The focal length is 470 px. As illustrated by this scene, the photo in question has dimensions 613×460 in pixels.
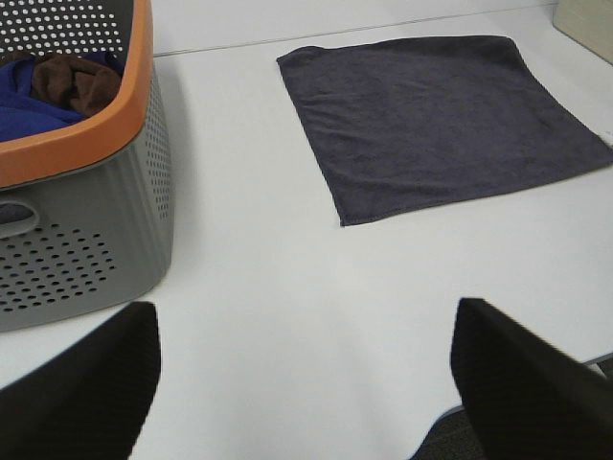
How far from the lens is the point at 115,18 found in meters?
0.563

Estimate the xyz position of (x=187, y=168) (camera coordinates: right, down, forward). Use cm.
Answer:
(-13.2, -4.6, 53.2)

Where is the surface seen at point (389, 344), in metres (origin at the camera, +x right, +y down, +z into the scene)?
(0.070, 0.112, 0.394)

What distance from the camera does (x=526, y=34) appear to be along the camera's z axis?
2.492 ft

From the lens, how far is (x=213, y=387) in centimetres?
36.7

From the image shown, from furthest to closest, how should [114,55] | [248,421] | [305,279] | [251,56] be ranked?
[251,56] > [114,55] > [305,279] > [248,421]

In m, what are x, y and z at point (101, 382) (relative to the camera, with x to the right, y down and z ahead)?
(-0.038, 0.032, 0.089)

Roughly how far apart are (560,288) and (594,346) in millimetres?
57

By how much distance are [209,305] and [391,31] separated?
1.797 feet

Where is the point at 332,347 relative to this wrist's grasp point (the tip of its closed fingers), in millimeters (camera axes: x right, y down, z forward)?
(23, 83, 270)

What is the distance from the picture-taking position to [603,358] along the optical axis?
0.396m

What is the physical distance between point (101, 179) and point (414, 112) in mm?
423

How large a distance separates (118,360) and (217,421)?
0.934 ft

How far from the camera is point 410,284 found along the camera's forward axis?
1.427ft

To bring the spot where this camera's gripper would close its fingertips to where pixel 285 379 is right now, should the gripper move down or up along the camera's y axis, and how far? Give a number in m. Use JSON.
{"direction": "down", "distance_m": 0.102}

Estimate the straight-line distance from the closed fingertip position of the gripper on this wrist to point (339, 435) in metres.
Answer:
0.262

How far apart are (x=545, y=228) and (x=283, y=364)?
30.1cm

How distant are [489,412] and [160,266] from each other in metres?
0.355

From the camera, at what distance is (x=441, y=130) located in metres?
0.585

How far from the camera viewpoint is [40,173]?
0.273 m

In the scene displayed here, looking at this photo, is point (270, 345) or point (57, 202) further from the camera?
point (270, 345)

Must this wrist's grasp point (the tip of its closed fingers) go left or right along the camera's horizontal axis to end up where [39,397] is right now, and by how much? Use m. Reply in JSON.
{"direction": "left", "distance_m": 0.042}

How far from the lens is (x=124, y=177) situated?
31.8 cm

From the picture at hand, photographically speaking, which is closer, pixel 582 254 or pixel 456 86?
pixel 582 254

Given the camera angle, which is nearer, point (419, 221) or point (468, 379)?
point (468, 379)

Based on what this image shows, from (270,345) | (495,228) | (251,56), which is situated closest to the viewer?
(270,345)

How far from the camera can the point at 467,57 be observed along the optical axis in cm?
70.0
